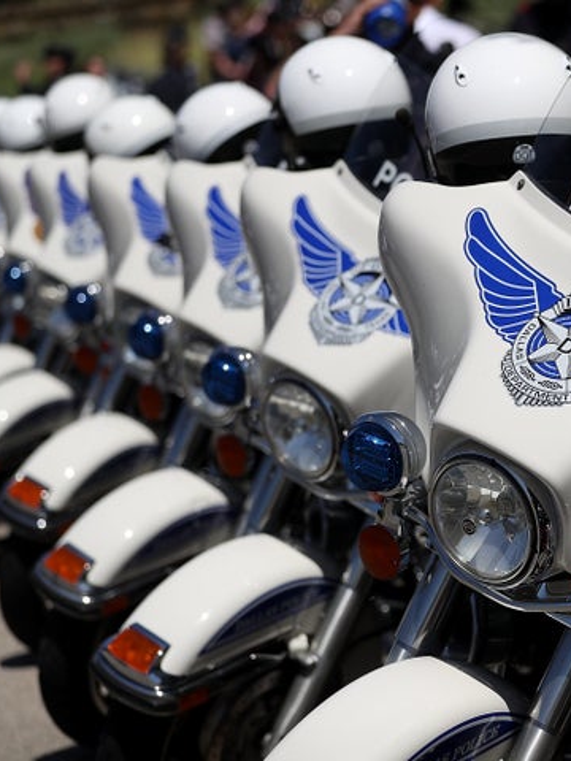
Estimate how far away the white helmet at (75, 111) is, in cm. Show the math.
Edges: (103, 77), (47, 139)
True size ≈ 34.2 cm
Size in pixels = √((103 - 47)² + (139 - 77)²) = 84 px
Focal length ≈ 1500 px
Distance from the camera = focal length × true size / size in pixels = 1500 × 34.2 / 84 = 610.7 cm
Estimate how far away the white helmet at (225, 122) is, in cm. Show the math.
Edges: (173, 153), (260, 92)
True size ≈ 33.9 cm
Size in pixels = √((260 - 173)² + (153 - 92)²) = 106 px
Distance from the camera = focal length × true size / size in pixels = 1500 × 33.9 / 106 = 479.7 cm
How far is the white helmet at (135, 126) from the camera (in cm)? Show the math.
Edges: (87, 126), (175, 126)
True size ≈ 31.7 cm
Size in pixels = 175 - 87 = 88 px
Distance from the camera = focal length × true size / size in pixels = 1500 × 31.7 / 88 = 540.3 cm
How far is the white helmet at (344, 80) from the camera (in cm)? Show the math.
Edges: (277, 99), (403, 74)
True size ≈ 33.9 cm
Size in pixels = √((403 - 277)² + (99 - 74)²) = 128 px
Distance from the camera = focal length × true size / size in pixels = 1500 × 33.9 / 128 = 397.3 cm
